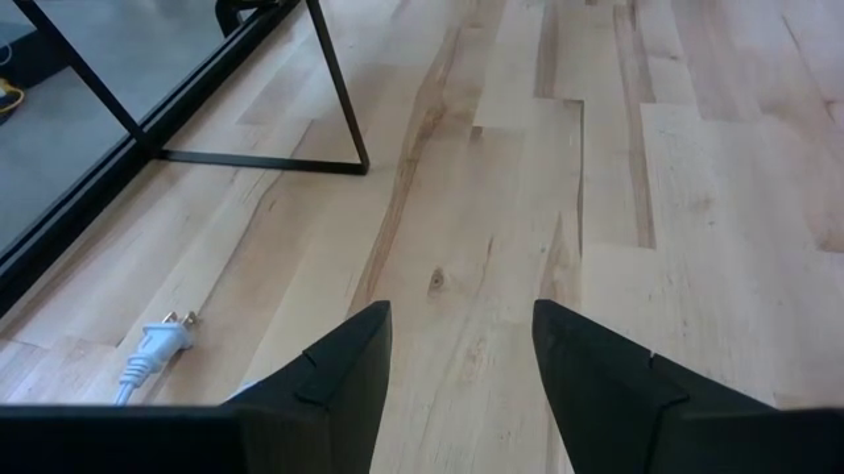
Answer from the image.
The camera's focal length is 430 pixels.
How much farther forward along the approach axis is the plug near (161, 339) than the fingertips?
10.3 centimeters
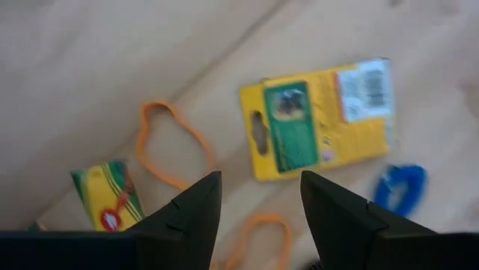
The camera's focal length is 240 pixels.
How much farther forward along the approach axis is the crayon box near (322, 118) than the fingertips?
7.2 centimeters
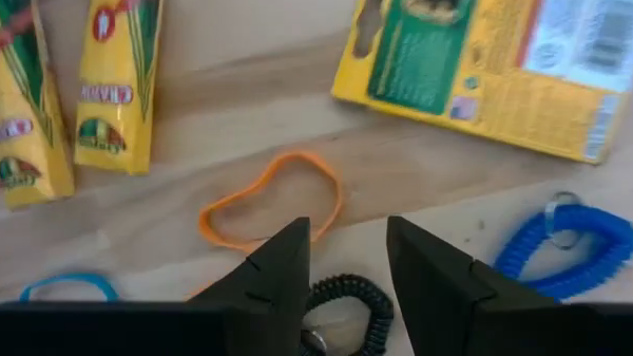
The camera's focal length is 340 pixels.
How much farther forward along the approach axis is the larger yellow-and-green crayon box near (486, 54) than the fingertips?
4.5 centimeters
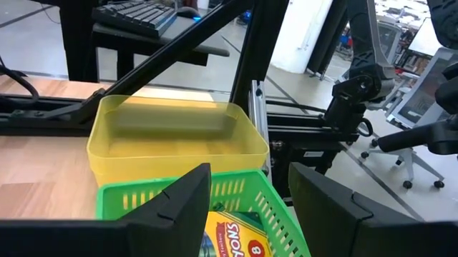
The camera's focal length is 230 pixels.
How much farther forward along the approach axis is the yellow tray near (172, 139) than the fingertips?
22.1 centimeters
